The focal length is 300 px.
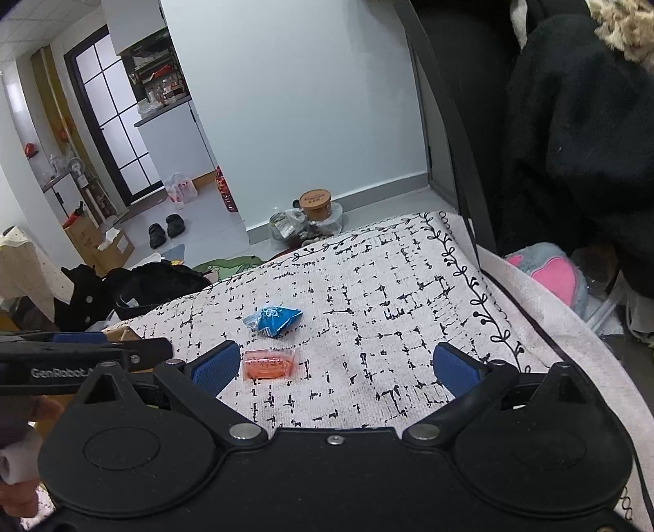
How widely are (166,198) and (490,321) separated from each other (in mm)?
2887

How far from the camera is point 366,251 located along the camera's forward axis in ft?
1.30

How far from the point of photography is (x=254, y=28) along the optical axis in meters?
0.89

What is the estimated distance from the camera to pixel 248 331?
1.163 feet

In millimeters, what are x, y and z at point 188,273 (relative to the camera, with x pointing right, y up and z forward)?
(-611, -13, 1159)

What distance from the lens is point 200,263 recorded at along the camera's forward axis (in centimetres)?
145.2

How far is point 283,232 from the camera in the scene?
124.6 cm

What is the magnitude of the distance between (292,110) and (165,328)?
1072 millimetres

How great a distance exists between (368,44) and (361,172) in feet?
1.99

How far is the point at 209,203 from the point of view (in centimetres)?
202.8

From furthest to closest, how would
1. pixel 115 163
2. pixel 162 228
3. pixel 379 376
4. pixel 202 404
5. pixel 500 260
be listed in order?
pixel 115 163 → pixel 162 228 → pixel 500 260 → pixel 379 376 → pixel 202 404

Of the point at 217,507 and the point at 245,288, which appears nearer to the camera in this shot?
the point at 217,507

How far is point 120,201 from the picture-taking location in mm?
2624

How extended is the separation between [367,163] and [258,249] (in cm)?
65.5

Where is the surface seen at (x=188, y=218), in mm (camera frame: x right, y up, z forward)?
(-1032, 358, 1937)

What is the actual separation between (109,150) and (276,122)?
248.8cm

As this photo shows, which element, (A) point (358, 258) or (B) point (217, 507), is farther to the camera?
(A) point (358, 258)

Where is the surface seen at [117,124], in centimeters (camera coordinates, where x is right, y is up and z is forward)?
(-219.7, 146.4, 221.7)

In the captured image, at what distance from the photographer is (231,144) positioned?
119.4cm

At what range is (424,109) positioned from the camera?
1210 millimetres

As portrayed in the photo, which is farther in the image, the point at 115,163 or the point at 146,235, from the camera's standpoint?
the point at 115,163

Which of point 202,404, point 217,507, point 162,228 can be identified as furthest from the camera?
point 162,228

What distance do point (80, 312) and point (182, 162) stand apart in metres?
1.58
